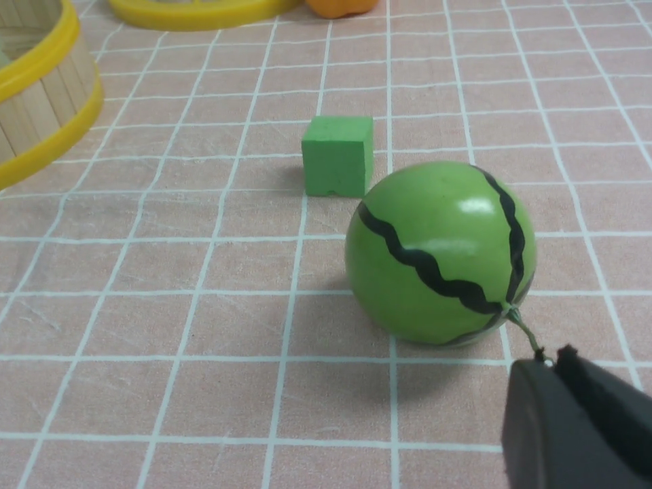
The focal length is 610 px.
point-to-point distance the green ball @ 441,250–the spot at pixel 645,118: 0.242 m
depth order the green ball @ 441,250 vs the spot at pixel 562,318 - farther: the spot at pixel 562,318
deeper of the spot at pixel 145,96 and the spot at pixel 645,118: the spot at pixel 145,96
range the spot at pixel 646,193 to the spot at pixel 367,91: 0.198 m
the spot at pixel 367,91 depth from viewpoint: 0.450 m
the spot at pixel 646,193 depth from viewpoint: 0.343 m
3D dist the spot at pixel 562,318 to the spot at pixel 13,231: 0.304 m
